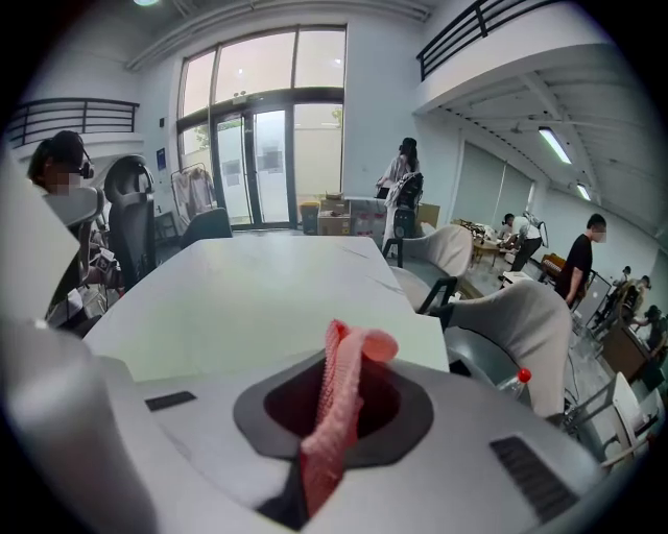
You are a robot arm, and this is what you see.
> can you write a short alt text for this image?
a pink cloth hangs in front of a white table in a busy, open workspace with tall glass doors.
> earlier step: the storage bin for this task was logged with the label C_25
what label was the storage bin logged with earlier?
the storage bin was logged as C_25.
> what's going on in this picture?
a gripper camera looks out over a white table in a bright, high-ceilinged room, with a pink cloth up close and several people in the background.
> Work out how far the point at pixel 241,323 is from the camera's viewpoint.
The camera is 0.21 meters from the point at pixel 241,323.
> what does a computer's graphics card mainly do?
renders images for the display
> closer to camera: the point at 200,241 or the point at 293,213?
The nearer one is the point at 200,241.
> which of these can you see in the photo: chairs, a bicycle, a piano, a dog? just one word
chairs
> In this picture, how far from the camera is the point at 342,216?
2.27 meters, roughly.
> how far is the point at 293,213 from the point at 468,282 in real life
Looks like 3.48 meters.
